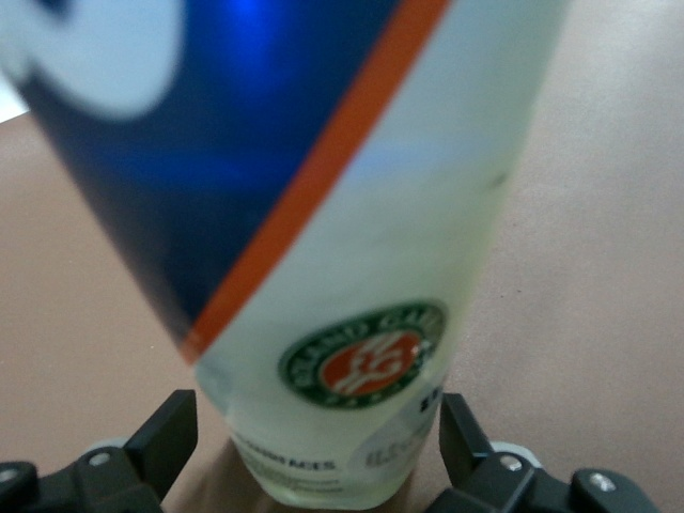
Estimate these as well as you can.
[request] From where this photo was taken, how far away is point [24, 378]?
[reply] 7.6 inches
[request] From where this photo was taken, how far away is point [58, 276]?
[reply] 9.3 inches
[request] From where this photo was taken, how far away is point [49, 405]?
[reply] 7.3 inches
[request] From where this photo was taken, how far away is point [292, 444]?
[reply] 4.1 inches
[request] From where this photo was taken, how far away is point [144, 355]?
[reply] 7.9 inches
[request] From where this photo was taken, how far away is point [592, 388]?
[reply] 7.2 inches
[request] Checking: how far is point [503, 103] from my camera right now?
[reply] 10.8 inches
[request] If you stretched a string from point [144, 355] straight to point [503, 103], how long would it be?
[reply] 10.4 inches
